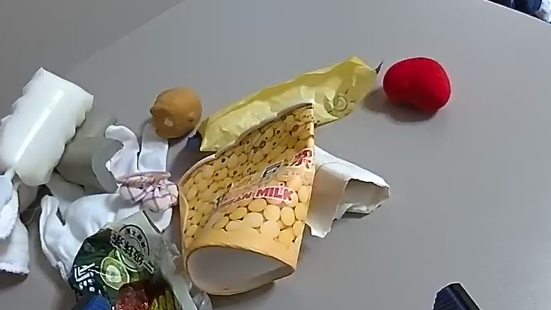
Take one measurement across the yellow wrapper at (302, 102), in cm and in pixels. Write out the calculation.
Physical size ≈ 12.4 cm
Edges: (203, 136), (376, 77)
Size in pixels = sqrt((376 - 203)^2 + (136 - 77)^2) = 183 px
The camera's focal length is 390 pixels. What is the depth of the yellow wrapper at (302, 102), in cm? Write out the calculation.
Depth = focal length * physical size / size in pixels = 390 * 12.4 / 183 = 26.4 cm
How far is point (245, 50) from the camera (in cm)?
35.4
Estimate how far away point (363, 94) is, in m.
0.263
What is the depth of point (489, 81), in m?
0.268
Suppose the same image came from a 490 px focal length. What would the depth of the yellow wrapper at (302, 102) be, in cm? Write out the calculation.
Depth = focal length * physical size / size in pixels = 490 * 12.4 / 183 = 33.2 cm
